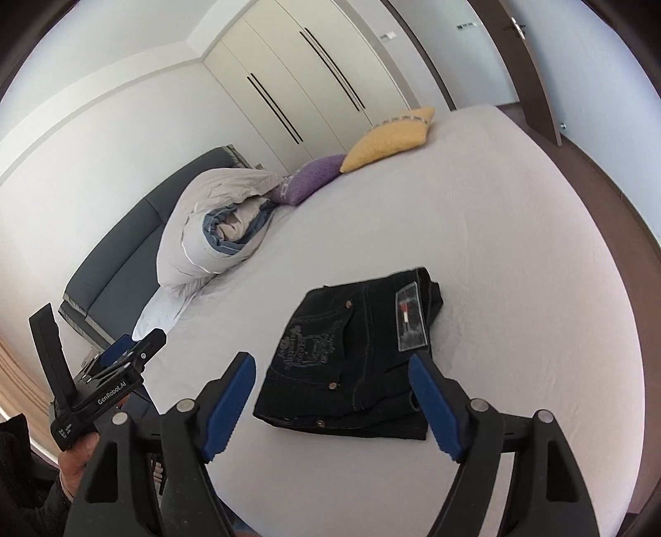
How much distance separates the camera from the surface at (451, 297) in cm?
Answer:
Depth: 31.1 cm.
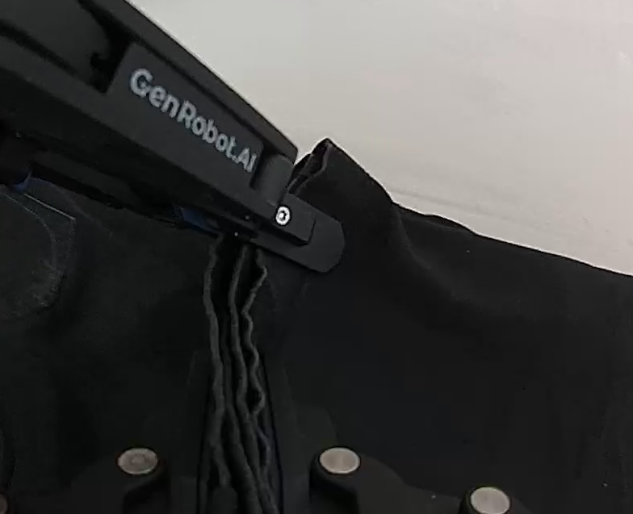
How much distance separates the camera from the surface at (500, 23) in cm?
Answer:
Depth: 41.6 cm.
